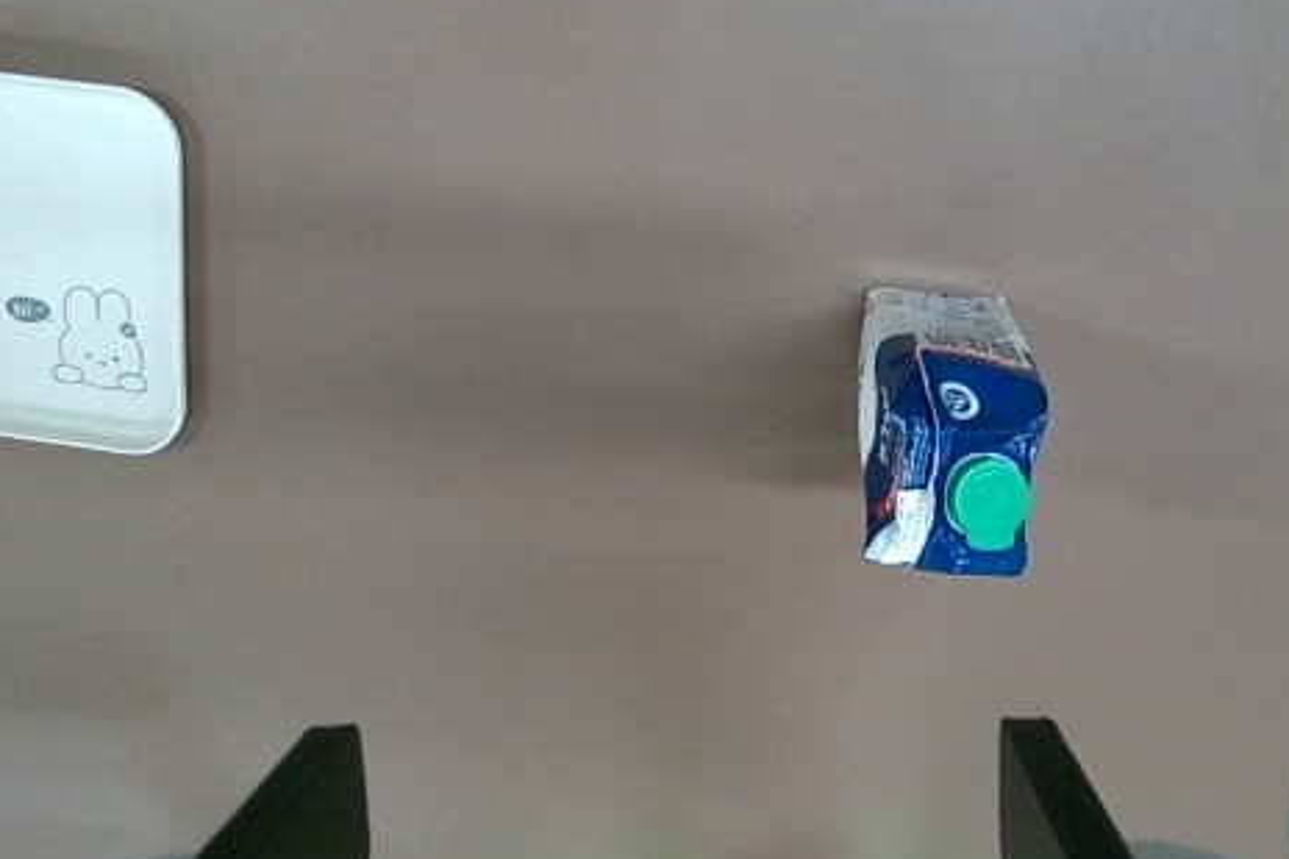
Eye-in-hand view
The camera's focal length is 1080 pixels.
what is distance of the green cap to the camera 41.6 centimeters
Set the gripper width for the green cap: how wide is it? 3.3 centimeters
